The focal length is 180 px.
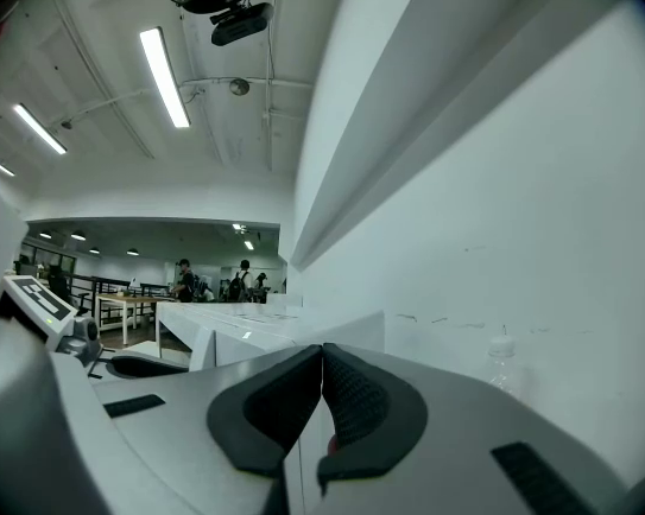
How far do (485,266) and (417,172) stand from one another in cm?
28.0

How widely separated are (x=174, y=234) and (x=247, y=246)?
2104 millimetres

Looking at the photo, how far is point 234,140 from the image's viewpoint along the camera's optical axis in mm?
2254

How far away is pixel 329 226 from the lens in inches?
45.13

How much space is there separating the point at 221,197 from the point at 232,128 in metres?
1.052

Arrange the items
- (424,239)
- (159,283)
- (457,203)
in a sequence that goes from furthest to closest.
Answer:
(159,283), (424,239), (457,203)

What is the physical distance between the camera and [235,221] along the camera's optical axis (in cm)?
256.5

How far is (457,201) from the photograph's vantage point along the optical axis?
0.287 meters

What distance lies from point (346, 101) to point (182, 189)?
125.27 inches

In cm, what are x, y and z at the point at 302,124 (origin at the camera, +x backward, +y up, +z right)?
(-190.0, 163.8, -25.2)

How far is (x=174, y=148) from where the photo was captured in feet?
7.493

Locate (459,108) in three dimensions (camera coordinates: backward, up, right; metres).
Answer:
(-0.246, 0.303, 0.277)

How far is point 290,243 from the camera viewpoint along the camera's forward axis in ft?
8.767

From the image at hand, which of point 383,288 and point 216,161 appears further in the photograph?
point 216,161

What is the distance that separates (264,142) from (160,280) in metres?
4.363

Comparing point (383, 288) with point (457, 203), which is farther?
point (383, 288)

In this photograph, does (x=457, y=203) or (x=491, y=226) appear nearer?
(x=491, y=226)

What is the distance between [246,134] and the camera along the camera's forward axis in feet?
7.111

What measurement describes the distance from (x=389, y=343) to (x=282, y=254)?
7.518 feet

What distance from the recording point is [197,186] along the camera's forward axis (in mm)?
2501

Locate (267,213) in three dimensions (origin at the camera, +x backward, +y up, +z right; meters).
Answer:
(-2.686, 0.690, -0.848)

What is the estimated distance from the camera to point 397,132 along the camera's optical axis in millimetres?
431

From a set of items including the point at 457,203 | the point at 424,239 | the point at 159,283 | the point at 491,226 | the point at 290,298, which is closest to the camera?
the point at 491,226
